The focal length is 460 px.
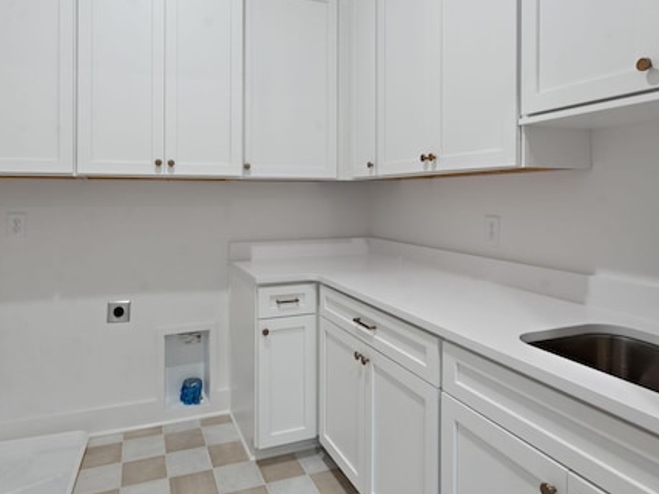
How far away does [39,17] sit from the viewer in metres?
1.80

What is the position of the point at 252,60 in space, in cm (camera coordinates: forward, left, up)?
(221, 39, 94)

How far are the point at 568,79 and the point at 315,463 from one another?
6.22ft

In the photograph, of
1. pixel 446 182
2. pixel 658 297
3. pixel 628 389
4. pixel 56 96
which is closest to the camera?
pixel 628 389

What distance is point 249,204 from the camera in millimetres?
2624

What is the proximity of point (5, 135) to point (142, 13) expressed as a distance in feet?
2.57

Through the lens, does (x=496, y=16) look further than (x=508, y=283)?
No

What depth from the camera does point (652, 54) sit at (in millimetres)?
1017

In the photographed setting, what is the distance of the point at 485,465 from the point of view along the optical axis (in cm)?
118

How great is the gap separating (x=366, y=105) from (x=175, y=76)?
0.93 meters

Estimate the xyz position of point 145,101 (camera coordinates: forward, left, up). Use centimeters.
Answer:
(199, 83, 66)

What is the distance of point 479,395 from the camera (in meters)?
1.19

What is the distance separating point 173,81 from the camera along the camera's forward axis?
203 centimetres

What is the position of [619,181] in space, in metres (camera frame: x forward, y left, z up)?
(1.45, -0.90, 0.21)

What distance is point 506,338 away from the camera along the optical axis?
46.7 inches

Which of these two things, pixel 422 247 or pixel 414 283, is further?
pixel 422 247

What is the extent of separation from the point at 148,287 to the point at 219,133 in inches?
37.4

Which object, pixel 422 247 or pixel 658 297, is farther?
pixel 422 247

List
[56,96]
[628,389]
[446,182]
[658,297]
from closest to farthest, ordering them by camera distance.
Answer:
[628,389]
[658,297]
[56,96]
[446,182]

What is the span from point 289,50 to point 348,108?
43cm

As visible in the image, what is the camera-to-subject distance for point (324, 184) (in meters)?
2.81

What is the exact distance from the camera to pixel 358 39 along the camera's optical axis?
230 centimetres

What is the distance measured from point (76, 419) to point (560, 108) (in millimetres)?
2566
